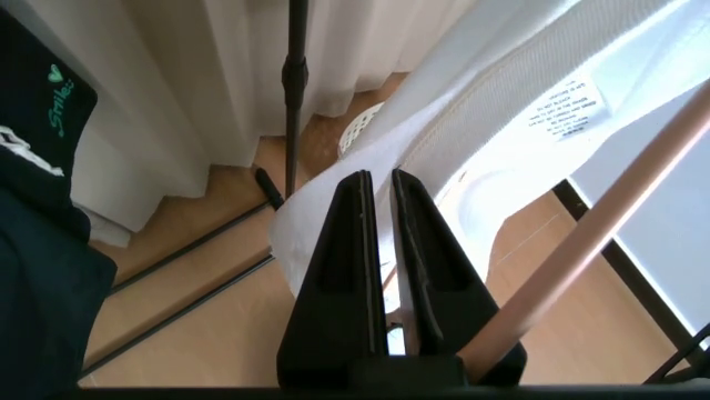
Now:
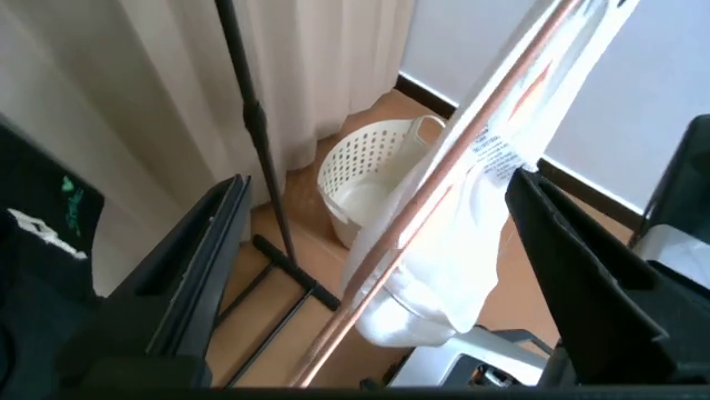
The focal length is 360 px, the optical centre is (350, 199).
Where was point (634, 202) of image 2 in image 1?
[644, 267]
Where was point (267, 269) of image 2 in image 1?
[260, 207]
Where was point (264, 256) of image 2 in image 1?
[262, 192]
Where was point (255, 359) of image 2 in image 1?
[223, 289]
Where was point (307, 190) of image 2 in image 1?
[325, 139]
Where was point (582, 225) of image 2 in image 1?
on the gripper
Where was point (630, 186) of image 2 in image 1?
[649, 251]
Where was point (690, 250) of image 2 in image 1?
out of view
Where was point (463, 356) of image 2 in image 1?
hidden
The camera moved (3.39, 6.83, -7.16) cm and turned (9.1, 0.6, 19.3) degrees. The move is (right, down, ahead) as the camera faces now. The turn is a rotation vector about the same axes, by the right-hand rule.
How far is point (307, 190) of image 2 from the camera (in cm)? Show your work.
In image 1: (325, 139)
Lens distortion: small
With the camera's turn undone = (325, 139) rotated by (-9.1, -0.6, -19.3) degrees = (313, 208)
Shift in y = 208 - 190 = 18 px
Pixels from centre = 208 - 199 = 9 px
Depth = (focal length * move down - pixels from centre * move ahead) / shift = (360 * 6.83 - 9 * (-7.16)) / 18 = (2458.8 - (-64.44)) / 18 = 2523.24 / 18 = 140.2 cm
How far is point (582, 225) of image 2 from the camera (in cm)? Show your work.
In image 1: it moves with the camera, so can't triangulate
Estimated depth: about 11.3 cm
